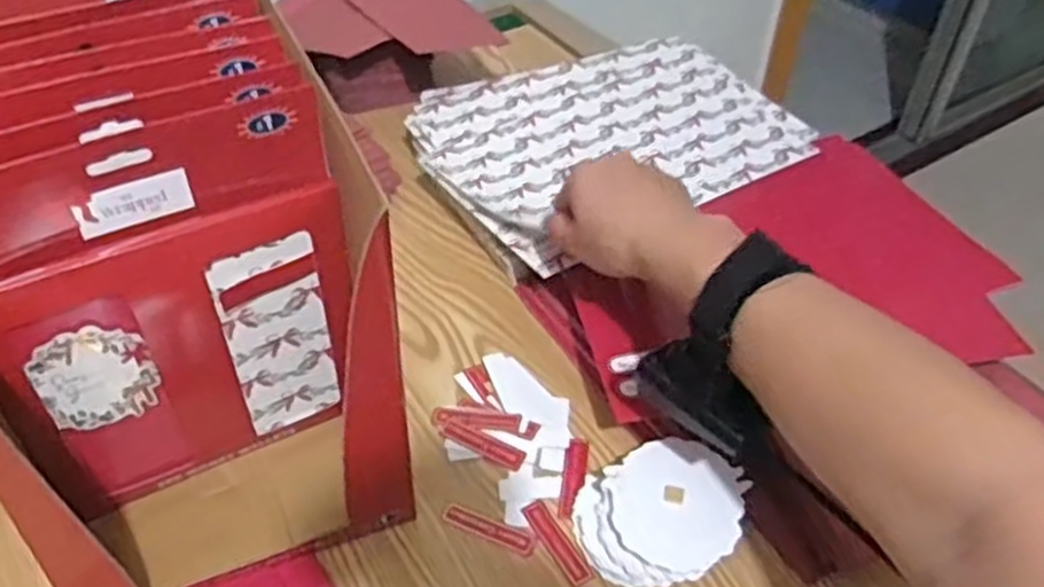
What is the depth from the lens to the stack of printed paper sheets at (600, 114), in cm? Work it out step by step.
Opposite edges: (405, 119), (816, 150)
Actual span across the line of sight ≈ 32.4 cm
Span in the image = √((816 - 405)² + (150 - 119)²) = 412 px
Focal length ≈ 890 px
Depth = focal length · actual span / span in the image = 890 · 32.4 / 412 = 70.0 cm
